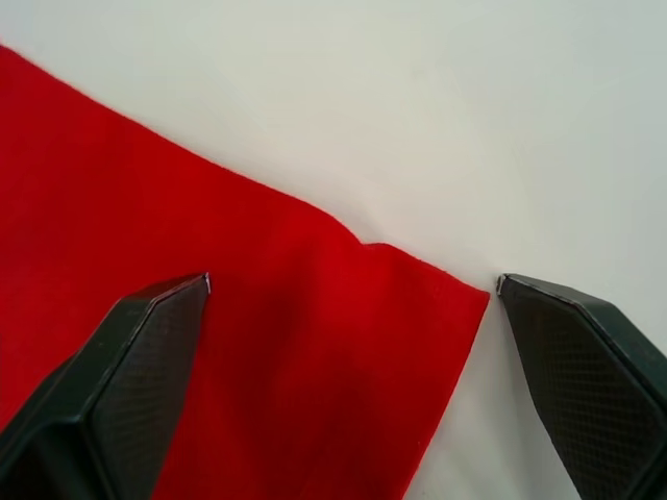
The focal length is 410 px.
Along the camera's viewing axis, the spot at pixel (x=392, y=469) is 9 cm out.
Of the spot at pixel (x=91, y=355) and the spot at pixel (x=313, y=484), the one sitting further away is the spot at pixel (x=313, y=484).
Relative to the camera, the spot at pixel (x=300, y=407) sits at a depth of 9 cm.
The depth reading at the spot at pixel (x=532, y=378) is 8 cm.
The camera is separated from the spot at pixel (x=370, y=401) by 9 cm.
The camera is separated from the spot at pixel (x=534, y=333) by 8 cm.
